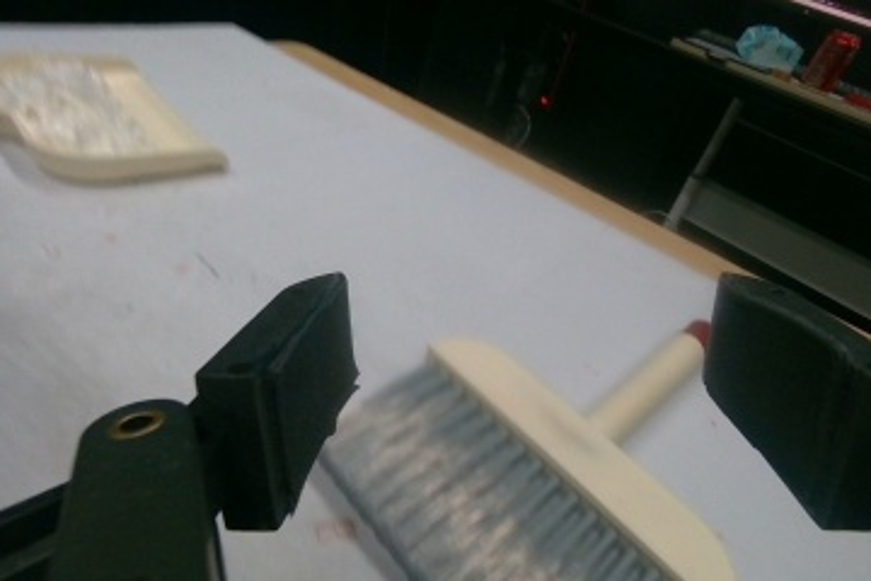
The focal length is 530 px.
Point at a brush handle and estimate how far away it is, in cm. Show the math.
Pixel: (668, 369)
Opposite edges: (643, 366), (669, 394)
Size in the image = √((669 − 643)² + (394 − 366)²) = 38 px
Real size ≈ 2.2 cm
Distance = focal length × real size / size in the image = 530 × 2.2 / 38 = 30.7 cm
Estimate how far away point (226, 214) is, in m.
0.33
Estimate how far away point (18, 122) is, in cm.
31.5
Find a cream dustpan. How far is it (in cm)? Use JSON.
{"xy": [73, 102], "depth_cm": 34.6}
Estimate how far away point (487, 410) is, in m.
0.23
